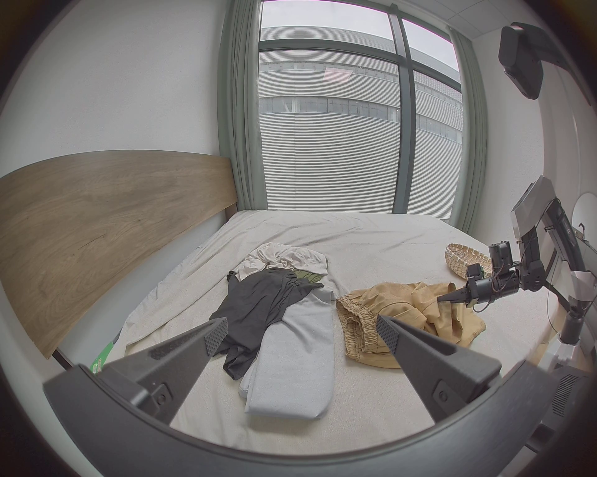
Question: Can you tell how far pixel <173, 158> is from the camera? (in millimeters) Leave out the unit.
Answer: 578

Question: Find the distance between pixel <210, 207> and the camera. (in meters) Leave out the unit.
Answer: 0.915

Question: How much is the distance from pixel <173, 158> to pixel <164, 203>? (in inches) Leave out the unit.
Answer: 8.9

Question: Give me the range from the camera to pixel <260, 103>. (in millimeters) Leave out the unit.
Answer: 1158

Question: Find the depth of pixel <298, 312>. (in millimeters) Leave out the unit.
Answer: 389

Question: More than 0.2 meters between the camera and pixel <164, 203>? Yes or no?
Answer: Yes

